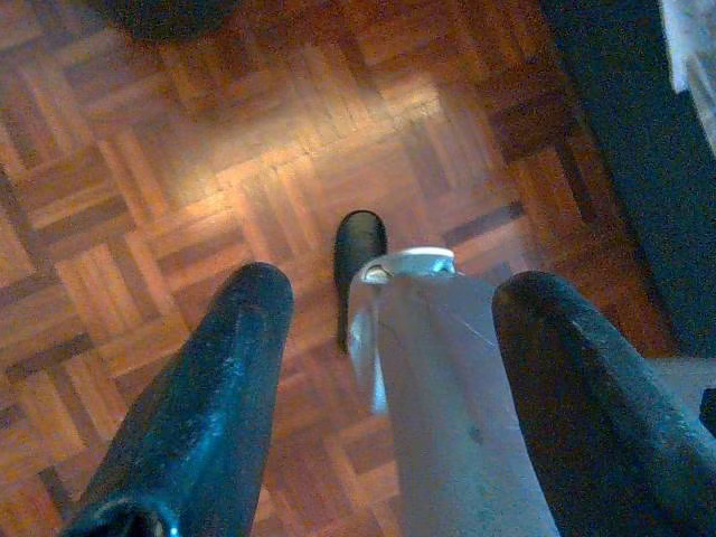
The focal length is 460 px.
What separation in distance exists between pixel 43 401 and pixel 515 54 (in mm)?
819

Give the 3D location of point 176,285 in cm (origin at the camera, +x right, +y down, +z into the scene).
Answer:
(-25.5, 2.4, 62.3)

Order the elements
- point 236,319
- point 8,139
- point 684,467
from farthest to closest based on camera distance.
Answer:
point 8,139
point 236,319
point 684,467

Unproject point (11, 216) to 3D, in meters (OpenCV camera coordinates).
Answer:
(-0.470, -0.070, 0.601)

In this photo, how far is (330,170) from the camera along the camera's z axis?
61.4 cm

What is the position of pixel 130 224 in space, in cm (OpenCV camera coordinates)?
(-31.4, -6.0, 61.1)

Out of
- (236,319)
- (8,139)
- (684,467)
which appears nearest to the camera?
(684,467)

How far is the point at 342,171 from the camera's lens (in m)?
0.615

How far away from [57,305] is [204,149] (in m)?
0.297

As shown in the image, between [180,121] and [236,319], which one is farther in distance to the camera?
[180,121]

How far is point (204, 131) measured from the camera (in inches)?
23.72

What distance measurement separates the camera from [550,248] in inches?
25.28

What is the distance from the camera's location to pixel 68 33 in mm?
586

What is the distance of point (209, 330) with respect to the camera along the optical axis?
0.230 feet

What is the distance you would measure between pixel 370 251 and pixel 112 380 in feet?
1.340

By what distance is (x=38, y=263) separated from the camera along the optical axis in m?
0.609

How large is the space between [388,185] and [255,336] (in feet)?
1.856

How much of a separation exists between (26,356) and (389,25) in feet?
2.220

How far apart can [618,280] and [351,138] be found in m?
0.437

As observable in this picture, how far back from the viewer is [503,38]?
2.017ft

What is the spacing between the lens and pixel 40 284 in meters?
0.612

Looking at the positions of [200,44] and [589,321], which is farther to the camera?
[200,44]

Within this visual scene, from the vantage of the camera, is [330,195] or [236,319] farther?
[330,195]
